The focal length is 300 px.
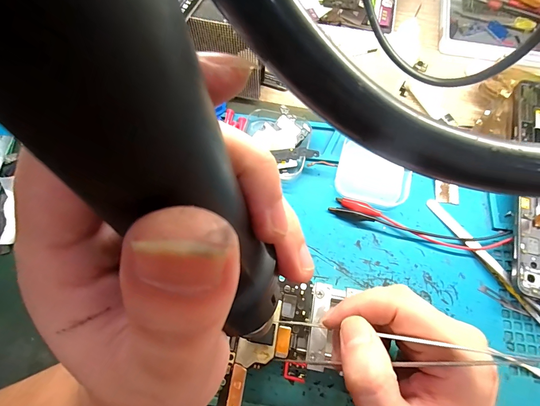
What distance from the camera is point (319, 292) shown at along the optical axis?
8.44 inches

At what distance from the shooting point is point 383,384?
13.5cm

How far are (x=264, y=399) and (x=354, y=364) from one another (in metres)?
0.113

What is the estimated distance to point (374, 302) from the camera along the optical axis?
15.8 cm

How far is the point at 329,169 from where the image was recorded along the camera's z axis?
28.2cm

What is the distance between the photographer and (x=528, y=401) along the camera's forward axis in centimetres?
21.7

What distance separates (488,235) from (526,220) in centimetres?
3.0

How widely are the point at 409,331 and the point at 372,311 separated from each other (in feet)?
0.062

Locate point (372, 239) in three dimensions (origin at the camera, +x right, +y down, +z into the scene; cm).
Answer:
(8.9, 3.2, 25.9)

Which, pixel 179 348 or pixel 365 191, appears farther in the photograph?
pixel 365 191

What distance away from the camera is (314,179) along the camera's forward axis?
279 millimetres

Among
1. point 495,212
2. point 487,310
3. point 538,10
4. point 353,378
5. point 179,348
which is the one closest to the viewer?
point 179,348

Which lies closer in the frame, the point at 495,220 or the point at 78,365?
the point at 78,365

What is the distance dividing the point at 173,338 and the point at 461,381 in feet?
0.467

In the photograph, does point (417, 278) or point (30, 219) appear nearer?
point (30, 219)

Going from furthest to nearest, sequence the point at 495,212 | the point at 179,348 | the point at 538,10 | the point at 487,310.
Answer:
the point at 538,10 → the point at 495,212 → the point at 487,310 → the point at 179,348

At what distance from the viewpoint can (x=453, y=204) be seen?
0.268m

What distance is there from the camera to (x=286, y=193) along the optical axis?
0.893 ft

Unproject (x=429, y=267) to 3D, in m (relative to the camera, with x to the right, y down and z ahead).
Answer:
(0.133, 0.054, 0.250)

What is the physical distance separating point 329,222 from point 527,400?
0.190m

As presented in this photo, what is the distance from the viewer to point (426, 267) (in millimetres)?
251

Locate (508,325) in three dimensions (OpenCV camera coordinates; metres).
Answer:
(0.186, 0.096, 0.234)
